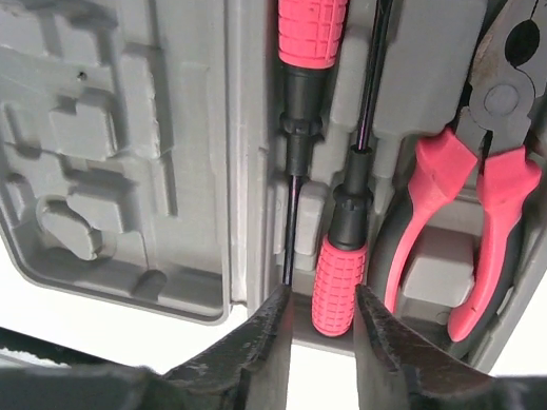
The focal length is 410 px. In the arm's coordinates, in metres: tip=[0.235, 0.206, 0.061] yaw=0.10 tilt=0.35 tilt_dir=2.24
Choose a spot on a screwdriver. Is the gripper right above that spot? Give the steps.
Screwdriver: at (339, 271)
Going straight down, the gripper lands at: (336, 247)
Gap right in the image ≈ 0.003 m
Gap up in the image ≈ -0.012 m
Image right, in the arm's axes = (cos(yaw), sin(yaw)) = (cos(0.10), sin(0.10)) = (0.995, 0.100)
Image up, in the arm's axes = (-sin(yaw), cos(yaw)) = (-0.100, 0.995)
Move = gap right · image right + gap up · image up = 0.003 · (0.995, 0.100) + (-0.012) · (-0.100, 0.995) = (0.004, -0.012) m
New position = tip + move = (0.235, 0.206) + (0.004, -0.012) = (0.239, 0.194) m
Distance to move = √(0.004² + (-0.012)²) = 0.013 m
Lined up (within 0.02 m)? 0.013 < 0.02, so yes
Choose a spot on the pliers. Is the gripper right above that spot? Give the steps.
Pliers: at (510, 66)
Going straight down, the gripper lands at: (336, 247)
Gap right in the image ≈ 0.054 m
Gap up in the image ≈ 0.073 m
Image right, in the arm's axes = (cos(yaw), sin(yaw)) = (cos(0.10), sin(0.10)) = (0.995, 0.100)
Image up, in the arm's axes = (-sin(yaw), cos(yaw)) = (-0.100, 0.995)
Move = gap right · image right + gap up · image up = 0.054 · (0.995, 0.100) + 0.073 · (-0.100, 0.995) = (0.046, 0.078) m
New position = tip + move = (0.235, 0.206) + (0.046, 0.078) = (0.281, 0.284) m
Distance to move = √(0.046² + 0.078²) = 0.091 m
Lined up (within 0.02 m)? 0.091 ≥ 0.02, so no
